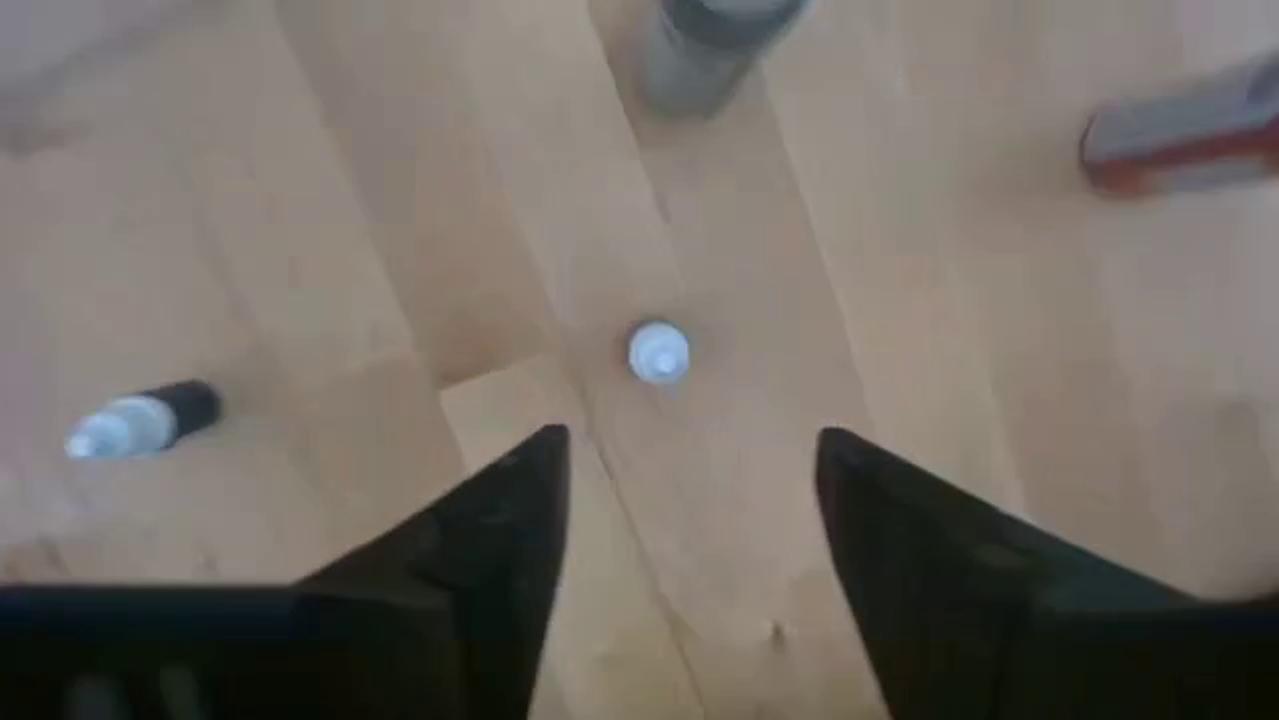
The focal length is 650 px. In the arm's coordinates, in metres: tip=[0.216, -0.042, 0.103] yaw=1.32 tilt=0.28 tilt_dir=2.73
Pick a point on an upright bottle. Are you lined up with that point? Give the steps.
Upright bottle: at (658, 355)
Where the gripper would land: (656, 391)
Error right in the image ≈ 0.000 m
Error up in the image ≈ 0.013 m
Image right, in the arm's axes = (cos(yaw), sin(yaw)) = (cos(1.32), sin(1.32)) = (0.248, 0.969)
Image up, in the arm's axes = (-sin(yaw), cos(yaw)) = (-0.969, 0.248)
Move = error right × image right + error up × image up = 0.000 × (0.248, 0.969) + 0.013 × (-0.969, 0.248) = (-0.013, 0.003) m
Target = tip + move = (0.216, -0.042) + (-0.013, 0.003) = (0.203, -0.039) m
Distance to move = √((-0.013)² + 0.003²) = 0.013 m
Lined up (within 0.02 m)? 0.013 < 0.02, so yes
